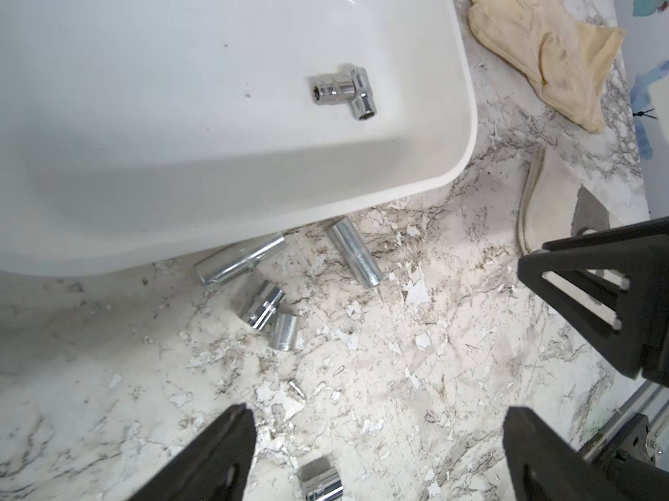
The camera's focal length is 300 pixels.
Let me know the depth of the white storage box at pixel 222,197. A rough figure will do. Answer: approximately 19cm
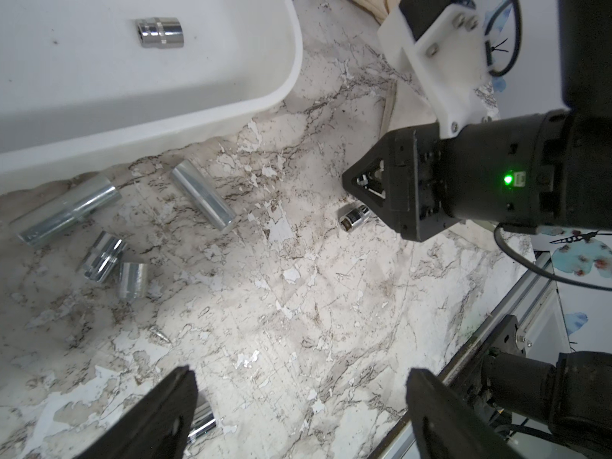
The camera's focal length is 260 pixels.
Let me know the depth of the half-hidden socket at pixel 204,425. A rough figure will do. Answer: approximately 16cm
